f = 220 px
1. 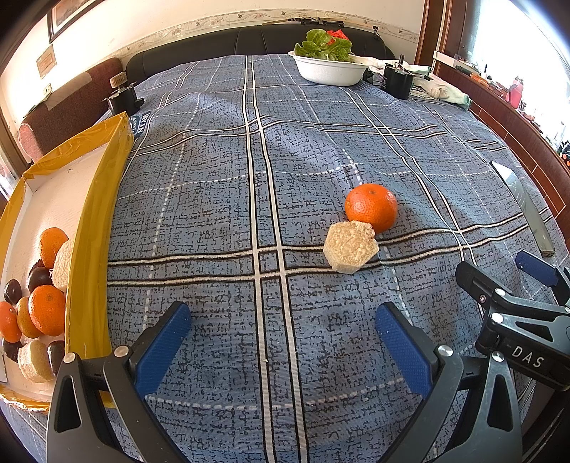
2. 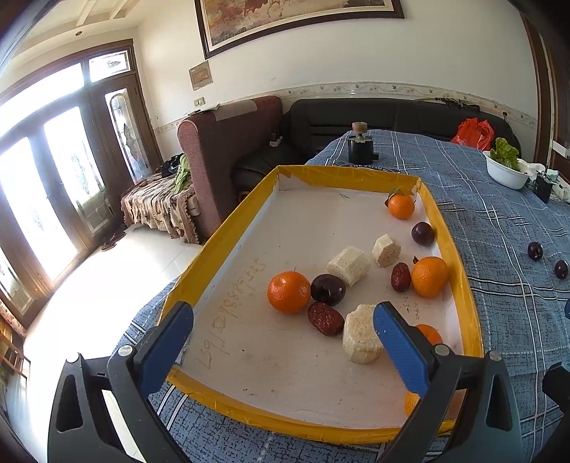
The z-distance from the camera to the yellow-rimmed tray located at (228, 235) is 9.0 in.
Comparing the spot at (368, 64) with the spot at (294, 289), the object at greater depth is the spot at (368, 64).
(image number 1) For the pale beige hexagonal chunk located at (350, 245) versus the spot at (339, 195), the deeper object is the spot at (339, 195).
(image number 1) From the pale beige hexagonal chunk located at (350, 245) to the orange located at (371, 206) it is 1.1 in.
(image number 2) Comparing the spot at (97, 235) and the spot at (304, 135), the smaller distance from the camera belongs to the spot at (304, 135).
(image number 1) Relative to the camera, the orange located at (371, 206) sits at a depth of 4.8 in.
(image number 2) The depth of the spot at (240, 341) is 6.3 in.
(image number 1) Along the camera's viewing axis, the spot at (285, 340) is 4.1 in out.
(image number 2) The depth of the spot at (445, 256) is 6.8 in.
